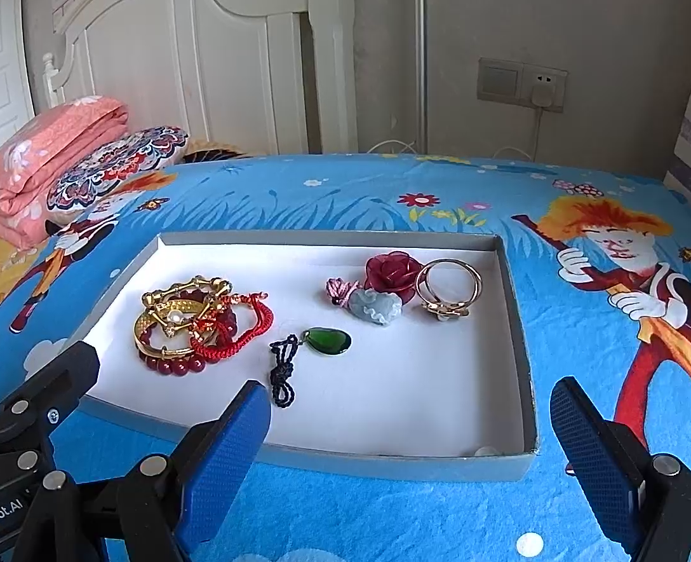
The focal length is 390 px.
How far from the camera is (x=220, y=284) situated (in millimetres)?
286

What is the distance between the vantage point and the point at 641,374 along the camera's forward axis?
19.1 cm

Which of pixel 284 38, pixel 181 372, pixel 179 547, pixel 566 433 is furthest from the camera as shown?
pixel 284 38

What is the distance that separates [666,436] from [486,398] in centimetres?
11.5

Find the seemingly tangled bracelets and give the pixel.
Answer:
(199, 325)

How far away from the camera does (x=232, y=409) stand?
98 mm

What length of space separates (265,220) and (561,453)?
33.2 cm

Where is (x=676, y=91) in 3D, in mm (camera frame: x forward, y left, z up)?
(486, -616, 377)

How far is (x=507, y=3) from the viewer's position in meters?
0.562

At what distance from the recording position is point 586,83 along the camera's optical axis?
0.581 meters

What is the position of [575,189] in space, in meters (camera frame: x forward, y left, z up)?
(0.399, -0.270, 0.112)

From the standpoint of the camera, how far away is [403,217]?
36.8 centimetres

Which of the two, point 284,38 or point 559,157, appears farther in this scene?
point 284,38

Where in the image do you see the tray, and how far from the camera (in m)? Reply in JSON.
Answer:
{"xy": [521, 371], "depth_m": 0.185}

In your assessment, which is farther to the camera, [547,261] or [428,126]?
[428,126]

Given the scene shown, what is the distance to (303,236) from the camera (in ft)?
1.002

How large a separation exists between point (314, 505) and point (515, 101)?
772 millimetres

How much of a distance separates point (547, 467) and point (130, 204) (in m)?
0.538

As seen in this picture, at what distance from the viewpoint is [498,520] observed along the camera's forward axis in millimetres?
147
